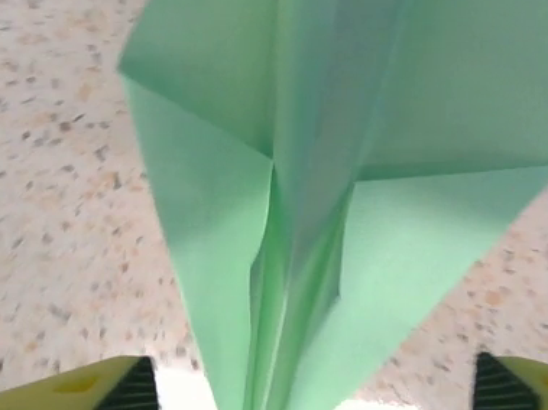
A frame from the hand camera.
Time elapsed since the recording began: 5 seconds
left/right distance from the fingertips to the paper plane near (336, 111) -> Close to 0.005 m to the right.
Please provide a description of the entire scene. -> A green sheet of paper, folded into what appears to be a paper plane, lies on a pale speckled surface with brown and tan flecks. Parts of two yellow-green and black gripper fingers are visible at the lower left and lower right corners. The lower part of the surface is brightly lit.
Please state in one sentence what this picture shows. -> The picture shows a folded green paper plane on a speckled surface, with the tips of a gripper visible at the bottom corners.
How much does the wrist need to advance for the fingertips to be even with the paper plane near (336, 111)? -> Around 0.067 m forward.
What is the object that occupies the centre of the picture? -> A folded paper plane
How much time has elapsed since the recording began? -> 5 seconds
